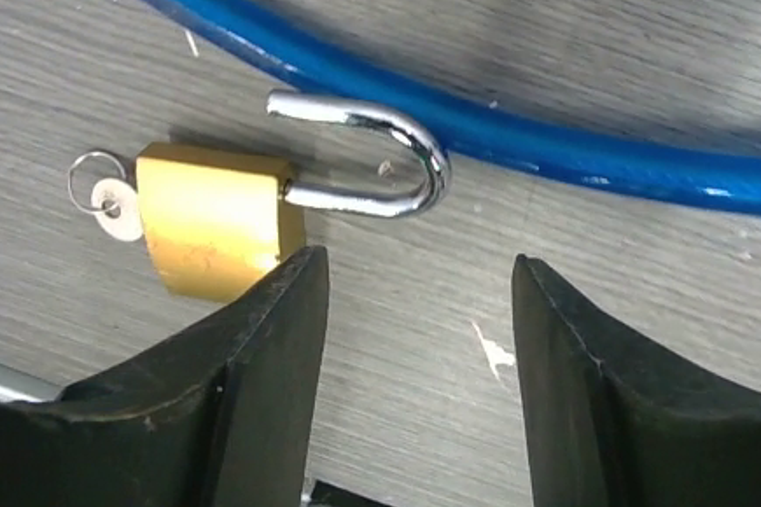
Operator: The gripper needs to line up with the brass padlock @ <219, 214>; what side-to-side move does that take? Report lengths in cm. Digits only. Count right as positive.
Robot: -5.0
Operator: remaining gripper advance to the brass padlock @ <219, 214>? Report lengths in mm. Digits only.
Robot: 22
